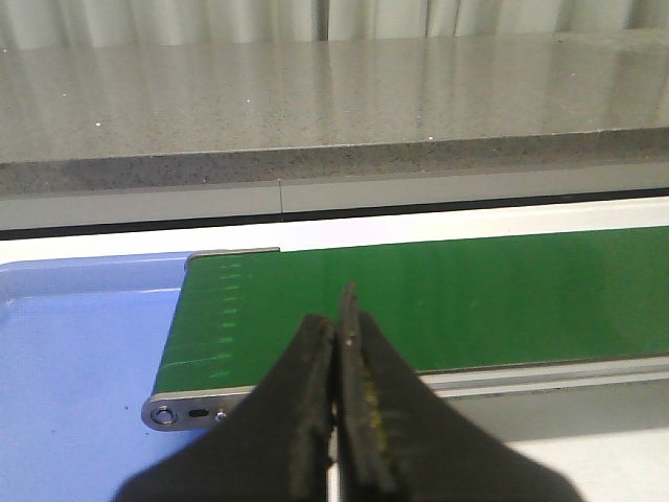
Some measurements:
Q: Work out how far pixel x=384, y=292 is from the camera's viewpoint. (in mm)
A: 389
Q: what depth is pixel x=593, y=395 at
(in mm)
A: 389
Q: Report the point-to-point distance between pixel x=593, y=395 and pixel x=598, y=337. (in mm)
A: 77
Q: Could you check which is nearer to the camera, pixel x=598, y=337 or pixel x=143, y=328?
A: pixel x=598, y=337
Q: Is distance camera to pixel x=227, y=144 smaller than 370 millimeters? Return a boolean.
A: False
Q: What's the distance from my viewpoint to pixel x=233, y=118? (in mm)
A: 666
